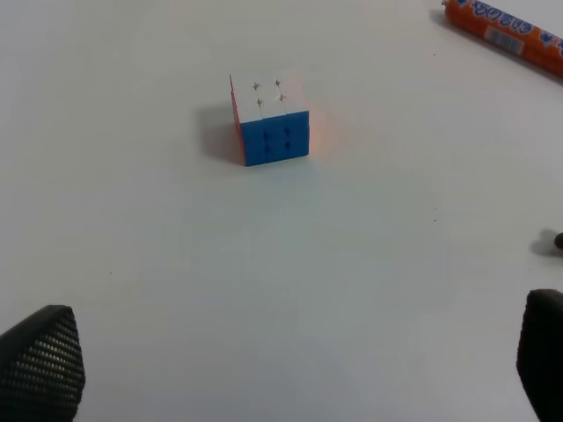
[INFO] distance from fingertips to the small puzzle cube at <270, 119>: 308 millimetres.
